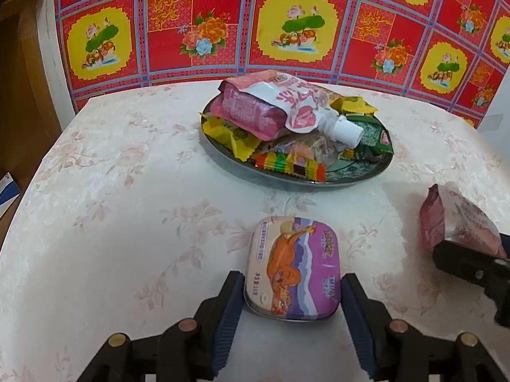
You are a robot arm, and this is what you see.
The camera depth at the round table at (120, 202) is 146mm.
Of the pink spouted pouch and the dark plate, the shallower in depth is the pink spouted pouch.
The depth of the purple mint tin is 120mm.
